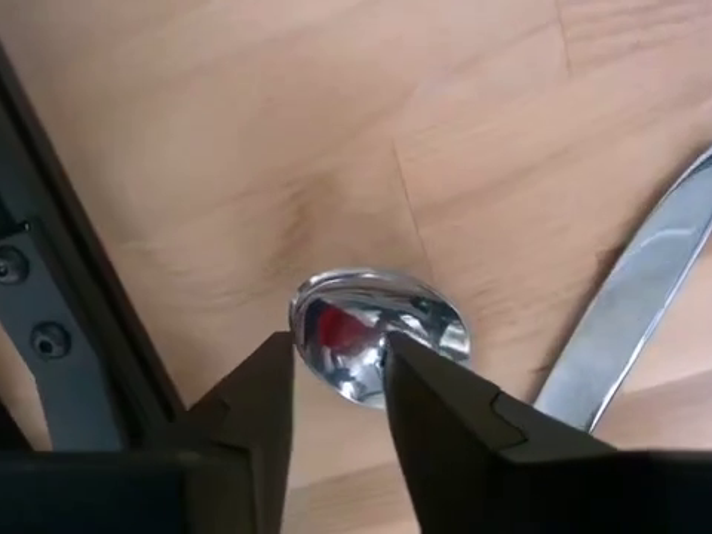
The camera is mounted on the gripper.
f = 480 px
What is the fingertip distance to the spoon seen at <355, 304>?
18 mm
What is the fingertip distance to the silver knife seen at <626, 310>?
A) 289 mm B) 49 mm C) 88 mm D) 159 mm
C
